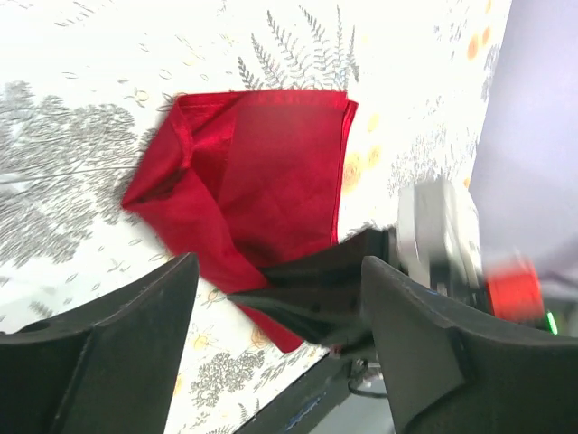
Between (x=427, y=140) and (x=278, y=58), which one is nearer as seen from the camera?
(x=278, y=58)

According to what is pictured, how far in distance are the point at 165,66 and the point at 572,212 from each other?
2.180 ft

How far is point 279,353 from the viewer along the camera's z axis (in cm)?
37.2

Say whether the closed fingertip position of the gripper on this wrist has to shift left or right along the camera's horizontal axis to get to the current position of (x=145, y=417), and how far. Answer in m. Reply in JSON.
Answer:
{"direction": "left", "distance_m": 0.036}

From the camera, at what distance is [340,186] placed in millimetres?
348

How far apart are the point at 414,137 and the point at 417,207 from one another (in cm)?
29.8

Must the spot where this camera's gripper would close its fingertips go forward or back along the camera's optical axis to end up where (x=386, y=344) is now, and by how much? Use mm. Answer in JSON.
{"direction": "back", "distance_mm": 32}

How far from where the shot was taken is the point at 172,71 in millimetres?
199

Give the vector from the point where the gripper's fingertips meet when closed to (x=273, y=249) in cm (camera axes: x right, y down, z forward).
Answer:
(-0.6, 0.7, 15.8)

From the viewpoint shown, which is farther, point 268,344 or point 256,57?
point 268,344

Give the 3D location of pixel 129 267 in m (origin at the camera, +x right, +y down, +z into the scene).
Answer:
(-0.095, 0.029, 0.220)

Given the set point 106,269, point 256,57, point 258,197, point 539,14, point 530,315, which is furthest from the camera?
point 539,14

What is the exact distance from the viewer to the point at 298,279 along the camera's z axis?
251 mm

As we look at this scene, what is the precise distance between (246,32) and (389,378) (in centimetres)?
21.1

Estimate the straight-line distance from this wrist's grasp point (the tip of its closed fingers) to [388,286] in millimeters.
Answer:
51

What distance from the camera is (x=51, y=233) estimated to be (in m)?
0.182

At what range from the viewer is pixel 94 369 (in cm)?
7.0

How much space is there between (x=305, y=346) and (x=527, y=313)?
29.5 cm

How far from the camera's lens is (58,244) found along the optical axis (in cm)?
18.6

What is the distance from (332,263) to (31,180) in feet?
0.566

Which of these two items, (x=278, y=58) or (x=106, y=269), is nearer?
(x=106, y=269)

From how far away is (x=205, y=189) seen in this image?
219mm

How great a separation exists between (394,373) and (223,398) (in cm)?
26.7

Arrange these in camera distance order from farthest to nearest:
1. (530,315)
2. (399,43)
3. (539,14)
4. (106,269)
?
(539,14), (399,43), (106,269), (530,315)

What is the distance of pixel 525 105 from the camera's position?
566 millimetres

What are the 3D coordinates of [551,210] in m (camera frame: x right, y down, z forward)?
(0.457, -0.017, 0.593)

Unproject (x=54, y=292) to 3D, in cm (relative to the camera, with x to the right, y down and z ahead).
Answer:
(-12.5, 4.0, 19.3)
